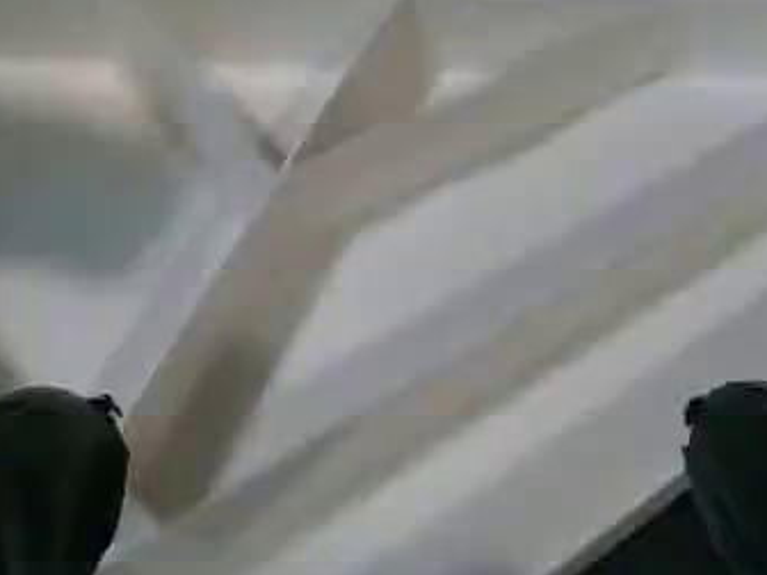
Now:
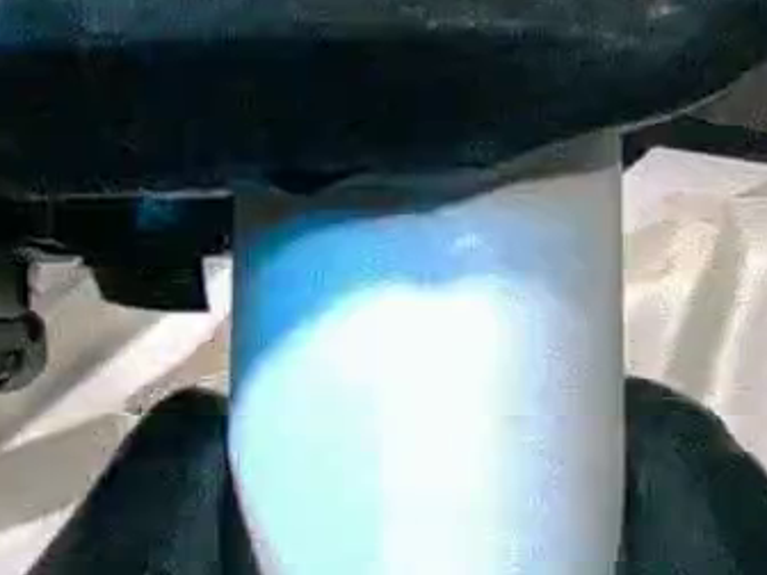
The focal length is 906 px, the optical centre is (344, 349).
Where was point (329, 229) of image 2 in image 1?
out of view
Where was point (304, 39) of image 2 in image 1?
out of view
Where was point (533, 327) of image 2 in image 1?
out of view
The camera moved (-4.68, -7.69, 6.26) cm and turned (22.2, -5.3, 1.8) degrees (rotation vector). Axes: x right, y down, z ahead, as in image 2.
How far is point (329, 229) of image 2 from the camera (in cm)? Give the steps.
Same point in image 1: out of view, so can't triangulate
Depth: about 8.1 cm
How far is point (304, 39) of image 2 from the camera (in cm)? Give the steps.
Same point in image 1: out of view, so can't triangulate
Depth: about 5.9 cm
